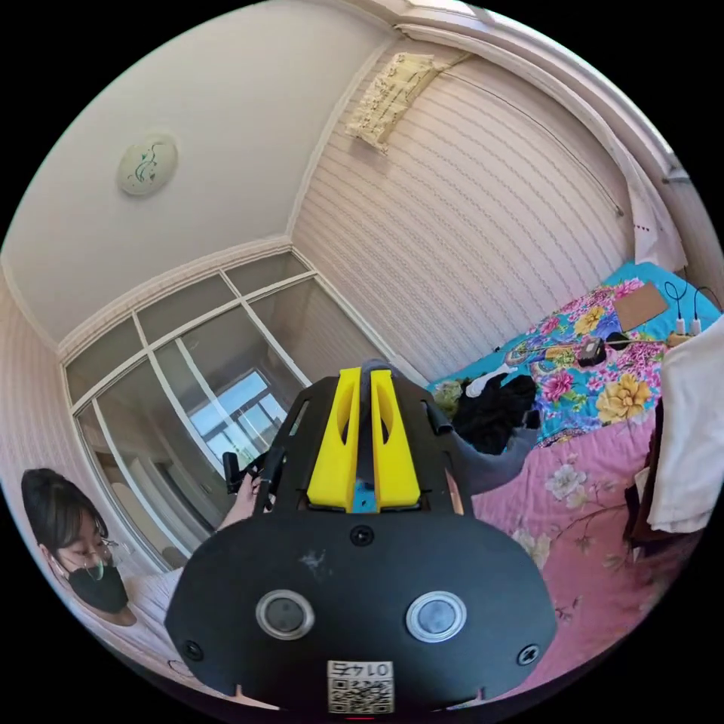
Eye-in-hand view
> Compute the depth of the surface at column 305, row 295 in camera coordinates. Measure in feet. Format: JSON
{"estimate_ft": 7.6}
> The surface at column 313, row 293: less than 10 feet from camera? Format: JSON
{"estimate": true}
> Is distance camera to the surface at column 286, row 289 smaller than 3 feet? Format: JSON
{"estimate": false}
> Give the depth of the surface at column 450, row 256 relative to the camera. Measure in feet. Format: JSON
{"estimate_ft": 4.8}
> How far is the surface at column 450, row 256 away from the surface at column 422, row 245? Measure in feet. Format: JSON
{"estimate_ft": 0.8}
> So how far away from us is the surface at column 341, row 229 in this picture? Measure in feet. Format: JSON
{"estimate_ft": 6.2}
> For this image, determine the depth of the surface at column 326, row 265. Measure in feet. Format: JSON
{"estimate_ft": 7.5}
